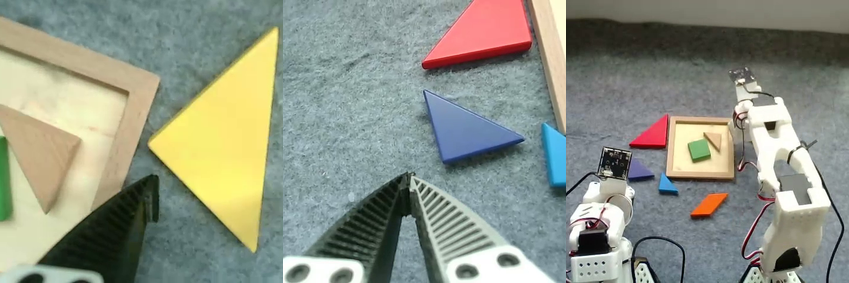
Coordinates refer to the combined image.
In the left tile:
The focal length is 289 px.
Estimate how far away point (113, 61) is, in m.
0.11
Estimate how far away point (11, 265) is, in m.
0.13
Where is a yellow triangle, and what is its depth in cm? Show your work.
Pixel: (228, 142)
Endpoints: (160, 128), (268, 140)
Apparent size = sqrt((268 - 160)^2 + (140 - 128)^2) = 109 px
True size ≈ 4.4 cm
Depth = focal length * true size / apparent size = 289 * 4.4 / 109 = 11.7 cm
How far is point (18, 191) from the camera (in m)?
0.13
